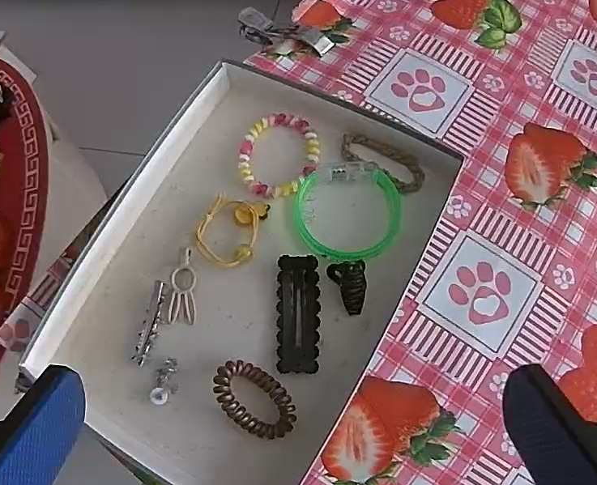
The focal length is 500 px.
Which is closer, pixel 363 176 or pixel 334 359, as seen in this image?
pixel 334 359

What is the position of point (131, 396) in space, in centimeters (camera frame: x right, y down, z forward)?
(-11.9, 11.1, 33.2)

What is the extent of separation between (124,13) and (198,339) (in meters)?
1.16

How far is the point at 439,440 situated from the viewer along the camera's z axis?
309 millimetres

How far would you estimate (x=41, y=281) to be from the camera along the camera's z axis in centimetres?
34.4

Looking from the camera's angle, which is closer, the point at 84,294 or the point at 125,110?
the point at 84,294

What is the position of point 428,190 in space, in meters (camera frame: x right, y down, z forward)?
(0.097, -0.039, 0.365)

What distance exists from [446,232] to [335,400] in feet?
0.48

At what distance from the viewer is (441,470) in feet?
0.99

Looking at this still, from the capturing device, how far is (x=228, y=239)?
36.3cm

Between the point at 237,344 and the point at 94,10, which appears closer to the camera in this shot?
the point at 237,344

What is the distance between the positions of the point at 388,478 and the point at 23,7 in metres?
1.59

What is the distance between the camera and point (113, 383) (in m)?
0.34

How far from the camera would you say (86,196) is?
0.78 m

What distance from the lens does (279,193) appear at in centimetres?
36.7

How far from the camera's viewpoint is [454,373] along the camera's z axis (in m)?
0.32

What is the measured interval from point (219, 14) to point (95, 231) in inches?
38.63

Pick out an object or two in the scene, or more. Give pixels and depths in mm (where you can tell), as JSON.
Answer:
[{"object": "green bangle", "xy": [348, 215]}, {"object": "black hair clip", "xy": [298, 314], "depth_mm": 336}, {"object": "pastel bead bracelet", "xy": [279, 156]}, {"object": "pink strawberry-print cloth", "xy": [590, 244], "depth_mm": 343}, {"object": "shallow white tray", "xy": [112, 316], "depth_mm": 353}, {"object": "brown coil hair tie", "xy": [255, 399]}]
